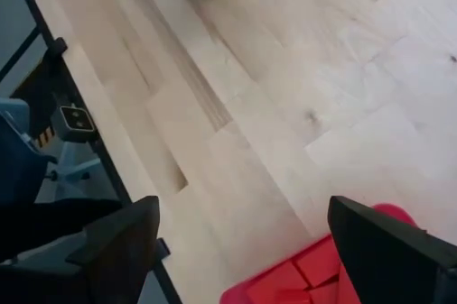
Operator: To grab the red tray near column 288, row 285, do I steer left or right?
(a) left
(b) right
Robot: b
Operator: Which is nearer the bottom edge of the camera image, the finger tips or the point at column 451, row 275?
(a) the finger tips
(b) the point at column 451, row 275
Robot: b
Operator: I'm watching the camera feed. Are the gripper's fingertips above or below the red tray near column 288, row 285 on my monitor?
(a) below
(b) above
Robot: b
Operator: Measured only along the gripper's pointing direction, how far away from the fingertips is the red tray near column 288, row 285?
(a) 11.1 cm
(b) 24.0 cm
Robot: a
